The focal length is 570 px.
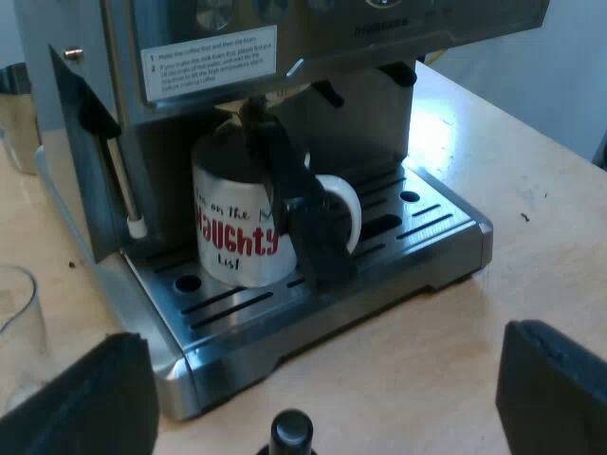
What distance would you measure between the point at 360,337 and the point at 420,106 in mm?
418

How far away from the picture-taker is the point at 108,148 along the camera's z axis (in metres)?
0.380

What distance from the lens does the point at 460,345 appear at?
1.557ft

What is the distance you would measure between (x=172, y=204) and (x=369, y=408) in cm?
21.3

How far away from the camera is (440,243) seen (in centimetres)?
48.4

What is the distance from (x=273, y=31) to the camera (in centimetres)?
27.9

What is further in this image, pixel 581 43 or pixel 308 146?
pixel 581 43

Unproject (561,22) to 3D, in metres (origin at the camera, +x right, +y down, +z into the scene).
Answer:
(0.589, -0.519, 1.368)

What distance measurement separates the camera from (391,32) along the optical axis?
12.77 inches

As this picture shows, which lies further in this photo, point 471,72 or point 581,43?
point 471,72

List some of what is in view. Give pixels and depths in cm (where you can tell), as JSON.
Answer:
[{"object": "black knob", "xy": [291, 432], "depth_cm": 32.9}, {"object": "espresso machine", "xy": [208, 57], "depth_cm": 26.6}, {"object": "mug", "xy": [237, 227], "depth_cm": 38.6}, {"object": "wooden table", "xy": [446, 312], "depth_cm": 50.1}, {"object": "measuring glass", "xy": [14, 322]}]

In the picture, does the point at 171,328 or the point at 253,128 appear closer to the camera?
the point at 253,128

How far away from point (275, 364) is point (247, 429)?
0.049m

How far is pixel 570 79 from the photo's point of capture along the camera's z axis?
55.29 inches

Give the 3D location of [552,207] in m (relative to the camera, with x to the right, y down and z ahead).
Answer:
(0.262, -0.038, 0.630)

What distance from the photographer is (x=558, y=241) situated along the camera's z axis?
0.587 metres

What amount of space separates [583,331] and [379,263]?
7.59 inches

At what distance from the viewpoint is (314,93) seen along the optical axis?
0.462m
